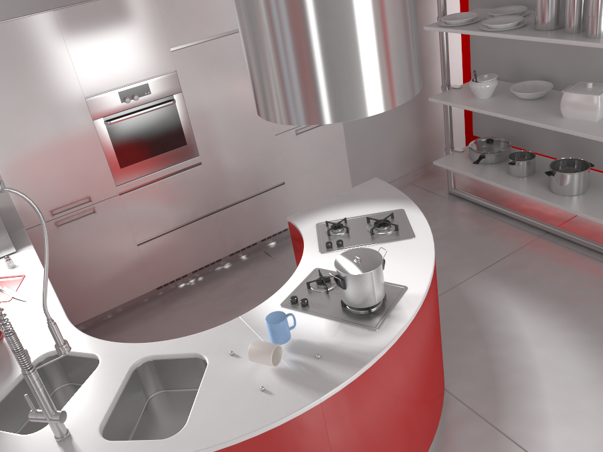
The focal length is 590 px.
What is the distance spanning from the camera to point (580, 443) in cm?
266

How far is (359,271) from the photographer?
2.22 metres

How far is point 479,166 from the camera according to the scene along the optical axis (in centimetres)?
434

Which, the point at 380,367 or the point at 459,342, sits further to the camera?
the point at 459,342

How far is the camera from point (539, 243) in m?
4.08

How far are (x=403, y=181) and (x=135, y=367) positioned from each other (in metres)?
3.38

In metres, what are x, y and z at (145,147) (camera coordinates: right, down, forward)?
(-1.02, -0.51, 3.86)

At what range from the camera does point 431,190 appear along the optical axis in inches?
198

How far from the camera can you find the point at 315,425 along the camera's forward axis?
201 centimetres

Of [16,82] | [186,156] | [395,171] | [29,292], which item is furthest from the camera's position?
[395,171]

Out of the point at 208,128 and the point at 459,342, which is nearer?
the point at 459,342

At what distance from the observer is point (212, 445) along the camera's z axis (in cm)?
188

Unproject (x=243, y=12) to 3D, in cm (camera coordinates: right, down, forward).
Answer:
(-19, -72, 198)

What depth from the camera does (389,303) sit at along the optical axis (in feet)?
7.69

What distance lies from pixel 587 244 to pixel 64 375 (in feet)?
10.7

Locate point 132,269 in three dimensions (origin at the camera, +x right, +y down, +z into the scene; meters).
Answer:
(-1.17, 0.30, 4.10)

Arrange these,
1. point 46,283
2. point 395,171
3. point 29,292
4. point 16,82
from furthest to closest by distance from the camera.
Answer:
1. point 395,171
2. point 16,82
3. point 29,292
4. point 46,283

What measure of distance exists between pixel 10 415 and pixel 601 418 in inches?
102

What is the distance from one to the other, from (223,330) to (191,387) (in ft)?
0.85

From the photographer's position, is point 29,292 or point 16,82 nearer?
point 29,292

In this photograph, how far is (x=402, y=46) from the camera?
6.52ft

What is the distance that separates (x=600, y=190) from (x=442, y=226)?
114 centimetres

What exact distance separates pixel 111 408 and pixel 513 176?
3099 millimetres
